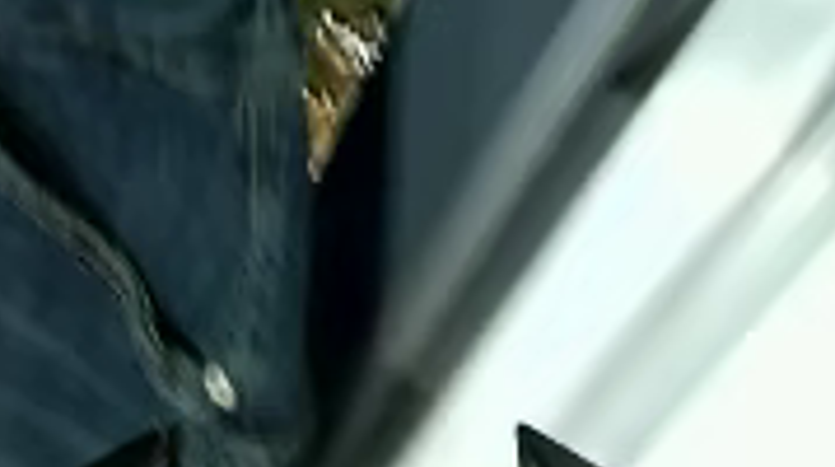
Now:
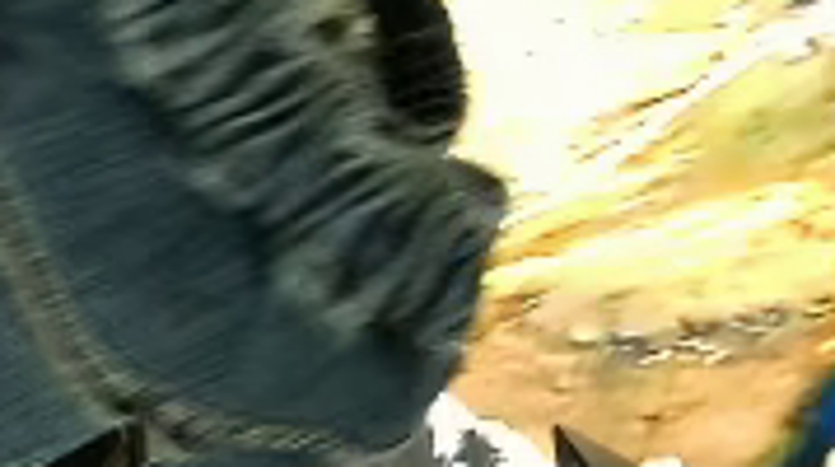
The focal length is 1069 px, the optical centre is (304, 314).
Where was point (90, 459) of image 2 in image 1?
on the gripper
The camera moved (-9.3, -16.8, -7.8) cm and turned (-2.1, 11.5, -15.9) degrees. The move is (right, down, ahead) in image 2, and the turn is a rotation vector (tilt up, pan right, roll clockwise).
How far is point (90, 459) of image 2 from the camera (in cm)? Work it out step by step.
In image 1: it moves with the camera, so can't triangulate
Depth ≈ 14.7 cm
